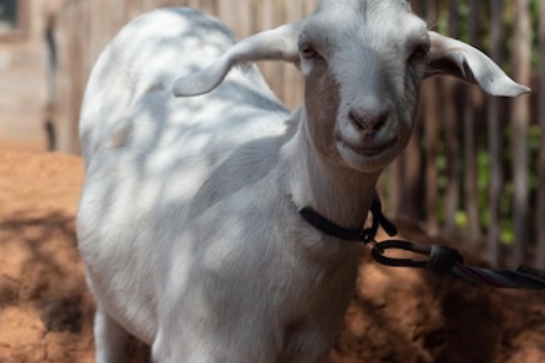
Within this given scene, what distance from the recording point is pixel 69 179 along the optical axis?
5.68m

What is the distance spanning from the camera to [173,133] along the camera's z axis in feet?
12.8

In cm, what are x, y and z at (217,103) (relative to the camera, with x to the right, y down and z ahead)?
(-16, -23, 396)

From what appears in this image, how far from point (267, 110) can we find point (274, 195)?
683mm

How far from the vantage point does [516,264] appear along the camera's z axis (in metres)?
5.83

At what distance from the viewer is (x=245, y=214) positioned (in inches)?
129

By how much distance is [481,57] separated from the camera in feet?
9.68

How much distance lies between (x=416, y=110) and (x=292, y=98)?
13.7 feet

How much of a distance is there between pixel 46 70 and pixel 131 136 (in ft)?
31.8

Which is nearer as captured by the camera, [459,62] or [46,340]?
[459,62]

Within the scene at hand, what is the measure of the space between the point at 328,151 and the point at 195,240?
0.54 m

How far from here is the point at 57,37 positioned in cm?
1296

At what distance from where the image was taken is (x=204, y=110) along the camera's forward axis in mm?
3940

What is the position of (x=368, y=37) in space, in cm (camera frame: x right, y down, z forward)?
(21, -31, 291)

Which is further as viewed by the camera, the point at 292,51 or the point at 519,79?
the point at 519,79

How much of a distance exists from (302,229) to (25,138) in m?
10.5

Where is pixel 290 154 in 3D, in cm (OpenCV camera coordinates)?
(4, -7, 327)

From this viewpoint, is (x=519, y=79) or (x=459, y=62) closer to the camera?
(x=459, y=62)

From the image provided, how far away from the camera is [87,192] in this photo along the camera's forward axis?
399 cm

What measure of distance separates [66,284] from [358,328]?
989 millimetres

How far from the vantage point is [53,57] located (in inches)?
529

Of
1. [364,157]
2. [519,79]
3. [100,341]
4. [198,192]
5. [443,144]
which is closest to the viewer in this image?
[364,157]

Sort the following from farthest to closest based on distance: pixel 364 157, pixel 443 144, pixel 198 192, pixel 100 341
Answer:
1. pixel 443 144
2. pixel 100 341
3. pixel 198 192
4. pixel 364 157
